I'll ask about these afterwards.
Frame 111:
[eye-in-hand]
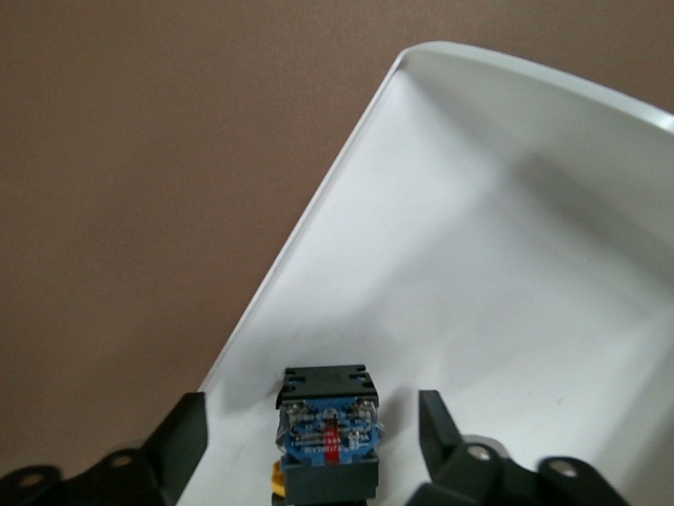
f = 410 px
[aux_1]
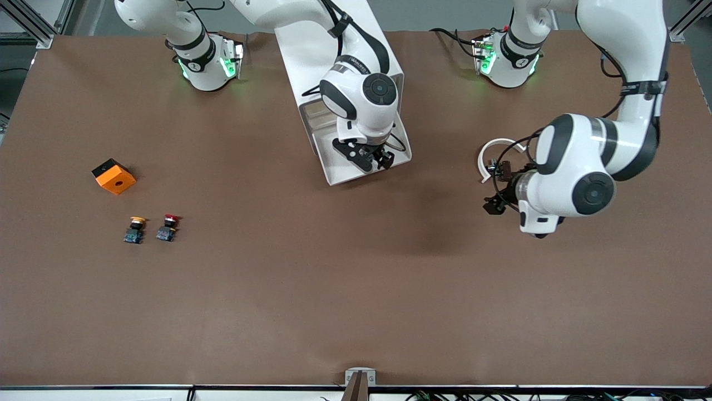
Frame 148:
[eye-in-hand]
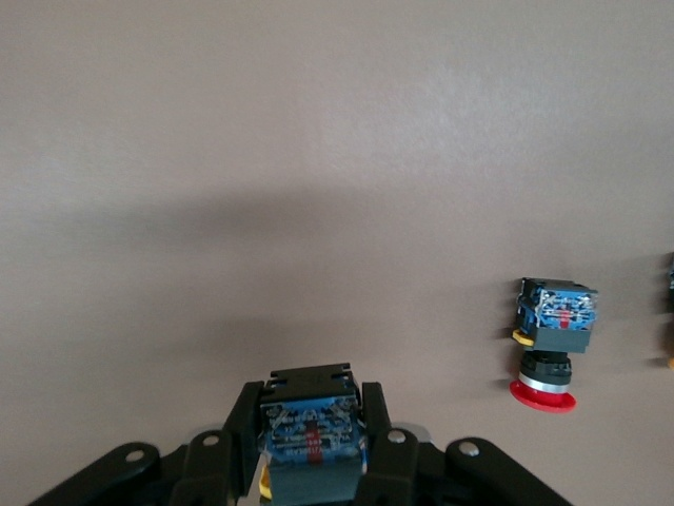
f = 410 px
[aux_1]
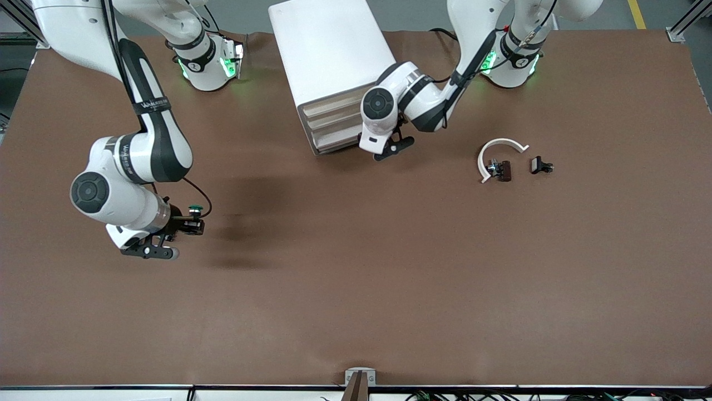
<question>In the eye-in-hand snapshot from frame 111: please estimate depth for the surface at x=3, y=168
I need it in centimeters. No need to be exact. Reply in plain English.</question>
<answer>It's roughly 22 centimetres from the lens.</answer>
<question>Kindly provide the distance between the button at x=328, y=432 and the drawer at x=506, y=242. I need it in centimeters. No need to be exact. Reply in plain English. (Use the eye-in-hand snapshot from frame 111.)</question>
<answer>Around 10 centimetres.</answer>
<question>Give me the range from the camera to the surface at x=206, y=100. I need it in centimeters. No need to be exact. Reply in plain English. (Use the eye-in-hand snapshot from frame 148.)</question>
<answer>It's roughly 24 centimetres from the lens.</answer>
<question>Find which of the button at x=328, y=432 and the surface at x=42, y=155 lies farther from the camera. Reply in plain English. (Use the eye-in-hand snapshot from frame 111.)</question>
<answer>The surface at x=42, y=155, I'd say.</answer>
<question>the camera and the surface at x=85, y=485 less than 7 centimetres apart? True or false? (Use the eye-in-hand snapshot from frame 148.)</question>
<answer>false</answer>
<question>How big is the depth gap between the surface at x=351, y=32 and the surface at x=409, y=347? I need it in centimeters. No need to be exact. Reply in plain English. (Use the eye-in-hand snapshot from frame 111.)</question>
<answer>I'd say 5 centimetres.</answer>
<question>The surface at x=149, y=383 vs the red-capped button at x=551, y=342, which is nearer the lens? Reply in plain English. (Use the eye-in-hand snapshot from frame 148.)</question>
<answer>The red-capped button at x=551, y=342, I think.</answer>
